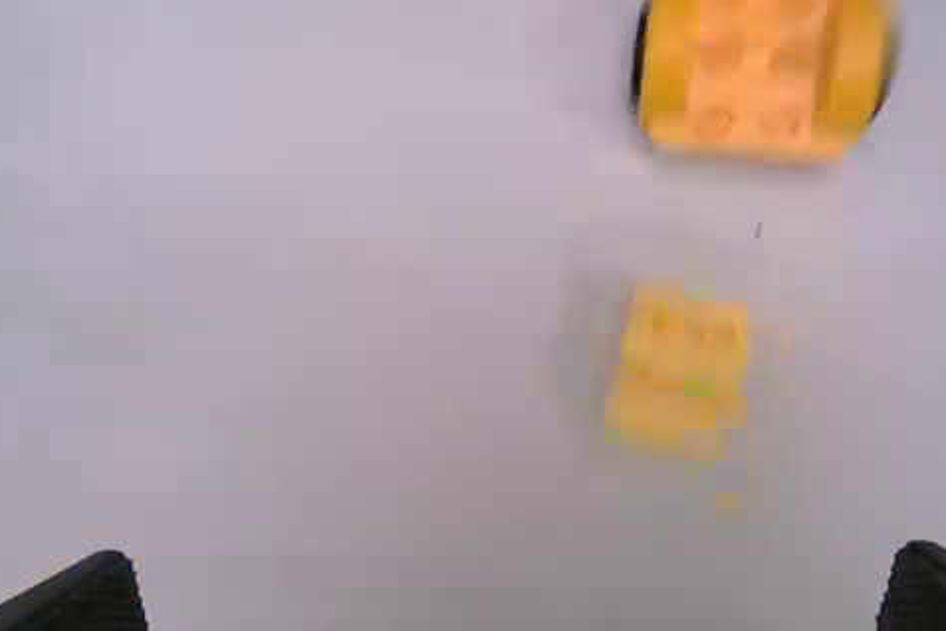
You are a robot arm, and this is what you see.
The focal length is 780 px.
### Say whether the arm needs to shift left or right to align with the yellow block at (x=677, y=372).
Right.

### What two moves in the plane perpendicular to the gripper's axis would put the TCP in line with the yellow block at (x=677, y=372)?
4.4 centimetres to the right and 3.4 centimetres down.

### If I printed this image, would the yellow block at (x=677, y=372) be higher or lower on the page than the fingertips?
Higher.

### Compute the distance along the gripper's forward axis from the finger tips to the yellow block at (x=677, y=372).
10.9 centimetres.

